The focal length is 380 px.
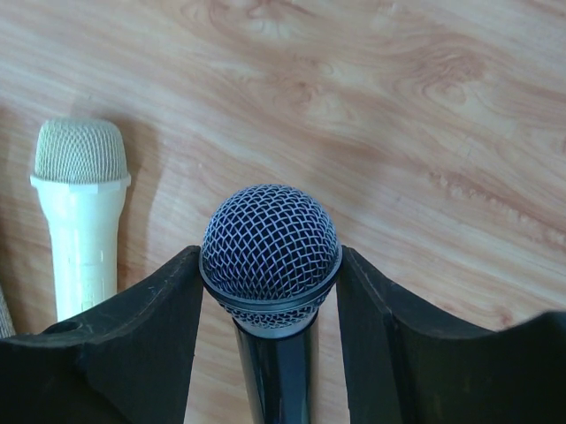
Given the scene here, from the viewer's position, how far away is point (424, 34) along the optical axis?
0.675ft

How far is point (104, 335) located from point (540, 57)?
9.64 inches

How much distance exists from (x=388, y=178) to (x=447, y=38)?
8.1 cm

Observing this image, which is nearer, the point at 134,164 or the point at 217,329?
the point at 134,164

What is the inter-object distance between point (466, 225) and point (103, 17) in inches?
9.55

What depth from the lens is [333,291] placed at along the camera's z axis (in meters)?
0.244

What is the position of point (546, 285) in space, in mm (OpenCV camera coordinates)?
(161, 45, 236)

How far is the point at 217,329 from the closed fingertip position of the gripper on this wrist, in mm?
122

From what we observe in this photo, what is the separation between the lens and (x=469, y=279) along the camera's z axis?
0.237 meters

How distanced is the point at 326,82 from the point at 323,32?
0.087 ft

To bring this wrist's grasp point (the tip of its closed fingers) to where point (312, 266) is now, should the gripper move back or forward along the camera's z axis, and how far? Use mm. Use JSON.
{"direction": "back", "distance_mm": 26}

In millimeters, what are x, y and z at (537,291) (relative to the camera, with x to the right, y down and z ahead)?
(156, 49, 237)

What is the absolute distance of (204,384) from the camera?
10.26 inches

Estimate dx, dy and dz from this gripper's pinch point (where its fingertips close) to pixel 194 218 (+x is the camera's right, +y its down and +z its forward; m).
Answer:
(-0.044, -0.013, 0.085)

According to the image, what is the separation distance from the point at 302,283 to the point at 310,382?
74 millimetres

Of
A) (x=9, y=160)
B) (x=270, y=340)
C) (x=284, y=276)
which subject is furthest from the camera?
(x=9, y=160)

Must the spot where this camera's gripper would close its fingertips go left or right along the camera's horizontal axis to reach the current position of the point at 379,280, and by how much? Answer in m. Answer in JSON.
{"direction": "right", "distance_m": 0.038}

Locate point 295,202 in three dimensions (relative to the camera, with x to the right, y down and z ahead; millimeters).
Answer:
(4, -3, 132)

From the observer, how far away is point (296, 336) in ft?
0.485

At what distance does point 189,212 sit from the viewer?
0.233m

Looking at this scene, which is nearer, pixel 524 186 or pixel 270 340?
pixel 270 340

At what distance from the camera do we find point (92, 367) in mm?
54

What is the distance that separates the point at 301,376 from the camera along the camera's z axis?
0.162m

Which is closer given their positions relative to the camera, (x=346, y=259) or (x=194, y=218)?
(x=346, y=259)

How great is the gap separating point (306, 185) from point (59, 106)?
0.155m

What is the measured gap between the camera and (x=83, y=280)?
0.683 ft

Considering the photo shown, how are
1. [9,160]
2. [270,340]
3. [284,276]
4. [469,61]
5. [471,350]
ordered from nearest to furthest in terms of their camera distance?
[471,350], [284,276], [270,340], [469,61], [9,160]
